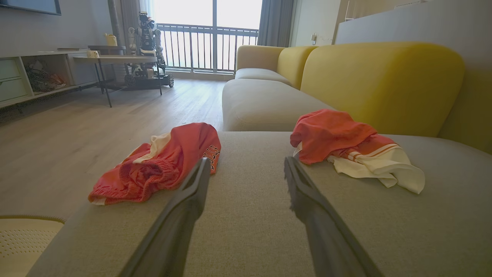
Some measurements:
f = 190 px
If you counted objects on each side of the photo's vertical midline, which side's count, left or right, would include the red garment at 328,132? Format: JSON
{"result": "right"}
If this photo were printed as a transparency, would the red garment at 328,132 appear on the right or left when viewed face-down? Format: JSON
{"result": "left"}
